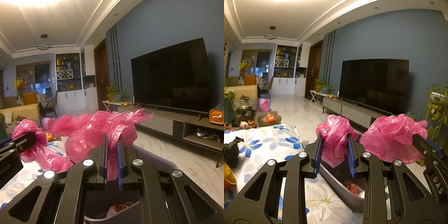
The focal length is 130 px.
Q: Can you tell if the surface at [183, 121] is more than 20 inches away from the camera? Return a boolean.
A: True
Q: which one is more distant the bin at [155, 158] or the surface at [62, 72]
Use a full sentence.
A: Ranking the bin at [155, 158] and the surface at [62, 72] by depth, the farther comes out as the surface at [62, 72].
Q: closer one? the TV at [170, 78] / the surface at [30, 137]
Use a full sentence.
A: Of the two, the TV at [170, 78] and the surface at [30, 137], the one nearest the camera is the surface at [30, 137].
Q: Need to know if the surface at [8, 62] is further from the camera than the surface at [78, 151]. Return a boolean.
A: True
Q: Where along the depth axis is the surface at [142, 34], counting from the camera, in inches? Use a full sentence.
A: Relative to the camera, the surface at [142, 34] sits at a depth of 76.2 inches.
Q: In three-dimensional space, how far apart are the surface at [62, 72] and the TV at [170, 78], in inches? Use a full sentence.
A: The 3D distance between the surface at [62, 72] and the TV at [170, 78] comes to 169.1 inches.
Q: Tell me how far into the scene the surface at [125, 173] sits, measured from the camera. [inches] Use a full sentence.
A: In camera coordinates, the surface at [125, 173] has a depth of 2.9 inches.
